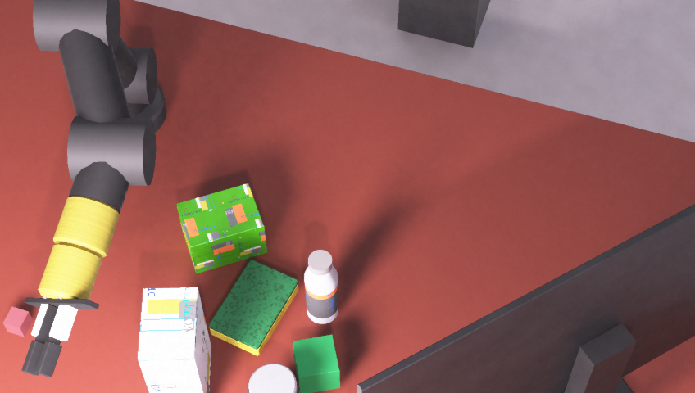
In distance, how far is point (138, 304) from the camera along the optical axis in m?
1.603

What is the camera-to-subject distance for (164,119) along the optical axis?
176.9 cm

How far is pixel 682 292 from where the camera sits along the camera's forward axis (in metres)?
1.304

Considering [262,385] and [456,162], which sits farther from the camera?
[456,162]

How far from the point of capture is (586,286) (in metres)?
1.131

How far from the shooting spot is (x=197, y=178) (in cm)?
171.7

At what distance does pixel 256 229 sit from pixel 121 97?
27.8 cm

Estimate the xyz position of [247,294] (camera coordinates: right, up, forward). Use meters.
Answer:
(-0.133, -0.130, 1.583)

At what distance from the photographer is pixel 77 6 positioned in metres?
1.420

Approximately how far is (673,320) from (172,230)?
694mm

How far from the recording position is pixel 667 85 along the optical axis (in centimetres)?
275.2

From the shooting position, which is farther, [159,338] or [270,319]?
[270,319]

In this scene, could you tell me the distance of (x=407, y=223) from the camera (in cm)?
167.3

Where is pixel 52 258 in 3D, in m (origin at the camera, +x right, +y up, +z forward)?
(-0.334, -0.070, 1.353)

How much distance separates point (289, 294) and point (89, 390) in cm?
28.5

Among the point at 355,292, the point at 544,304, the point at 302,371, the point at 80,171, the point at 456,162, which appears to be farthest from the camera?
the point at 456,162

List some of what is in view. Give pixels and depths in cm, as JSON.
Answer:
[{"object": "block", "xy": [18, 322], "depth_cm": 156.1}, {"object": "bottle", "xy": [321, 287], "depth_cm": 150.7}]

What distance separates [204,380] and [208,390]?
4.7 centimetres
